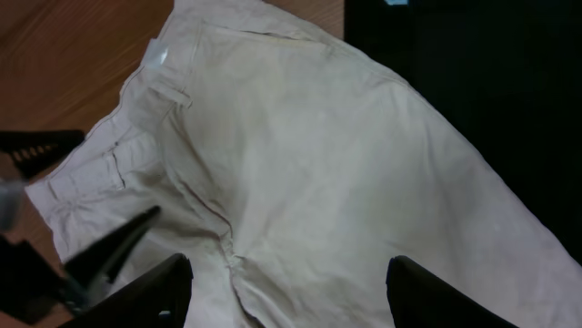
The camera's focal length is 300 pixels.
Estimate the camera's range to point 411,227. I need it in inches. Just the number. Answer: 11.3
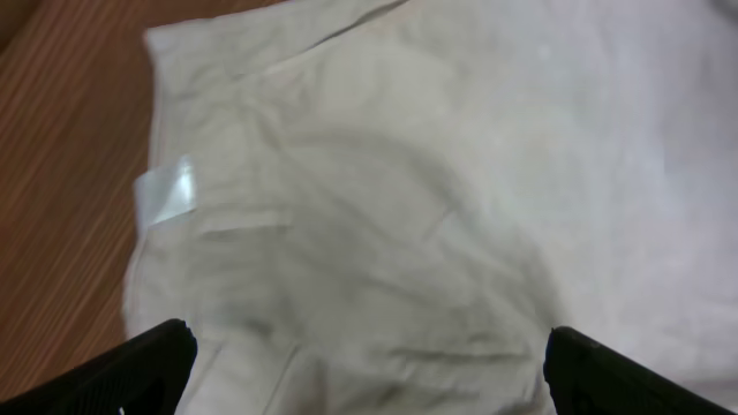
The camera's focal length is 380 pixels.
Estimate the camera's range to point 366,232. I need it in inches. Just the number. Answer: 8.8
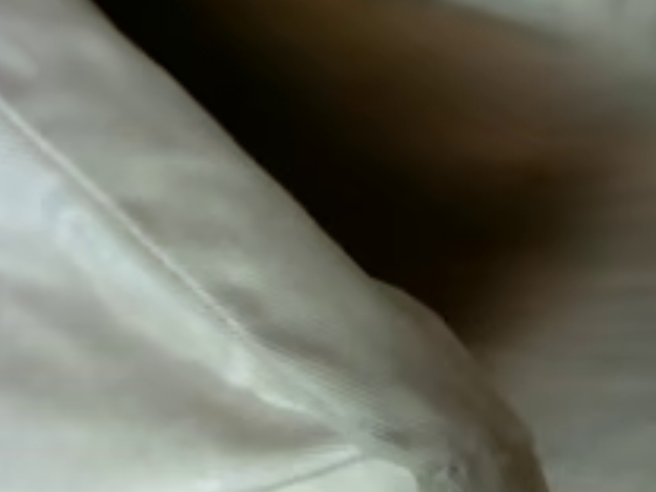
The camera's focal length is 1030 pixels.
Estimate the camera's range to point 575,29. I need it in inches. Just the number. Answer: 6.8
